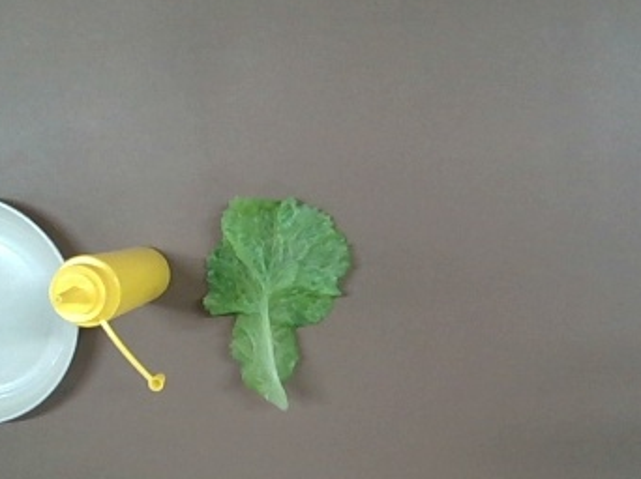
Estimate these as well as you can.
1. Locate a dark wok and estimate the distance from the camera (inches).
This photo doesn't show any dark wok.
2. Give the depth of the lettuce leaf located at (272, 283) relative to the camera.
23.2 inches
